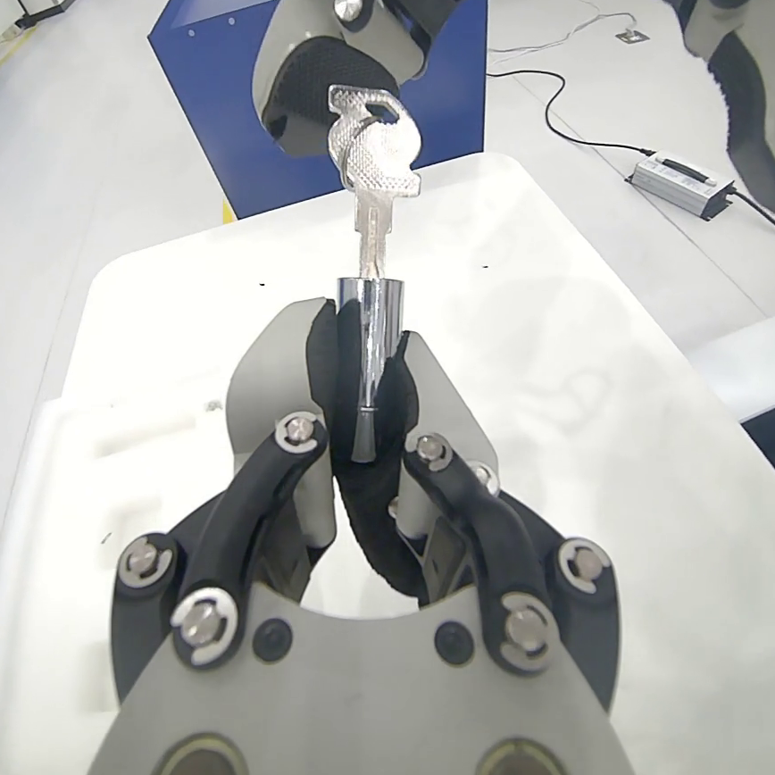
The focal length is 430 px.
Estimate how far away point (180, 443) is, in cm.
35.8
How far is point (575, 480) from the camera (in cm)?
31.6
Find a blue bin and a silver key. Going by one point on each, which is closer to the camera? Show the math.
Blue bin: pixel (206, 37), depth ≈ 49.0 cm
Silver key: pixel (373, 151), depth ≈ 11.9 cm
Depths: 11.9 < 49.0
Closer to the camera: silver key
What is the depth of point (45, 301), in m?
1.56
